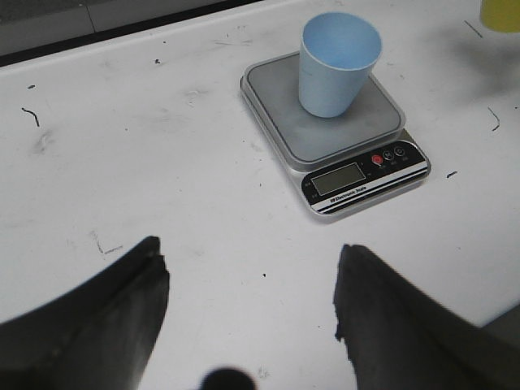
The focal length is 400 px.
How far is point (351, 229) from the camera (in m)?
0.402
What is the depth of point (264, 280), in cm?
36.9
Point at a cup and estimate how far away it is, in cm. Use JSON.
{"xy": [340, 49], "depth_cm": 40.2}
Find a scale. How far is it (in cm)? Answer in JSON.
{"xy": [349, 162], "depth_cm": 41.7}
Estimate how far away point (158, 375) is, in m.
0.324
